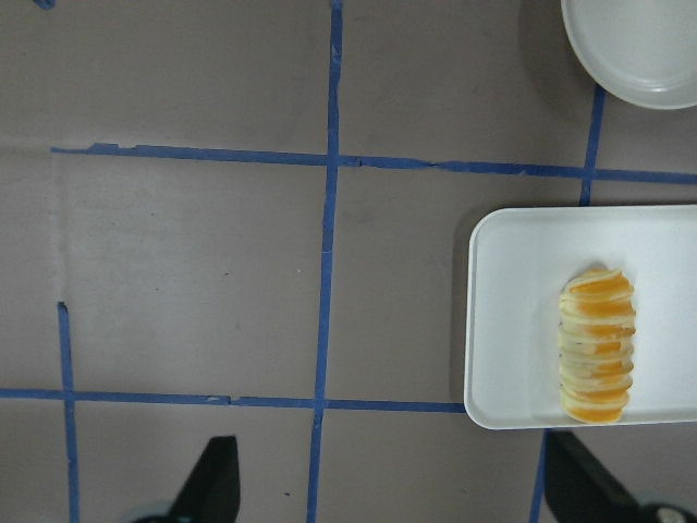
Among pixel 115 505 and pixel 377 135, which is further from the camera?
pixel 115 505

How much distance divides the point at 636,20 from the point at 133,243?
489 mm

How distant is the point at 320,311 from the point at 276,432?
0.444ft

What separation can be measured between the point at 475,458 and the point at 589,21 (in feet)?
1.40

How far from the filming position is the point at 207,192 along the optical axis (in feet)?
1.51

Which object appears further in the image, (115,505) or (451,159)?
(115,505)

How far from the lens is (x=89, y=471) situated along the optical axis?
1.686ft

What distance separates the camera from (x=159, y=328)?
1.592 ft

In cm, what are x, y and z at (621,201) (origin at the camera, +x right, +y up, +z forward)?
(25.4, 5.7, 47.5)

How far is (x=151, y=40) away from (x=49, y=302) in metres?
0.26

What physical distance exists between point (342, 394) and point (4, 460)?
34.8cm

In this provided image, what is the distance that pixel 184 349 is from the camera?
49.0cm

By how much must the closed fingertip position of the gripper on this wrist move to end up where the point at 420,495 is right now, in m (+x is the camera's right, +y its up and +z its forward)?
(0.062, -0.188, 0.372)

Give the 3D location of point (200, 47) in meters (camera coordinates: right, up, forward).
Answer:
(-0.129, 0.184, 0.434)

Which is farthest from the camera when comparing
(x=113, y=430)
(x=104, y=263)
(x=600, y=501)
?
(x=113, y=430)

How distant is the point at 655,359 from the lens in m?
0.51

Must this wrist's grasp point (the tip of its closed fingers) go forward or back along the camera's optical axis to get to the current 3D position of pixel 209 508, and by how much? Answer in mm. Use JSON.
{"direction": "back", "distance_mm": 43}

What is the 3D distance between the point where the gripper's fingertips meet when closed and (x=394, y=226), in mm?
326

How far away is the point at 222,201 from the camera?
462 millimetres

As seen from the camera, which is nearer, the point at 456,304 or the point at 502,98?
the point at 502,98

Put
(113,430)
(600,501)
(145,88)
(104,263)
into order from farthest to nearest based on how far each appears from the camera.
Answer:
(113,430) > (104,263) > (145,88) > (600,501)

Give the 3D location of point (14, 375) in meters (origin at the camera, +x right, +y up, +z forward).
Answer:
(-0.327, -0.111, 0.490)

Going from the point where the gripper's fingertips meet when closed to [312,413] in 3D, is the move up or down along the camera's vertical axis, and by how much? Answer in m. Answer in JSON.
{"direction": "down", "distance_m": 0.095}

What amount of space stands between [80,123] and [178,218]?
11.6cm

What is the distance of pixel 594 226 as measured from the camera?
477 mm

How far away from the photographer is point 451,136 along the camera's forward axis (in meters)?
0.46

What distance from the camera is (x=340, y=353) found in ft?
1.63
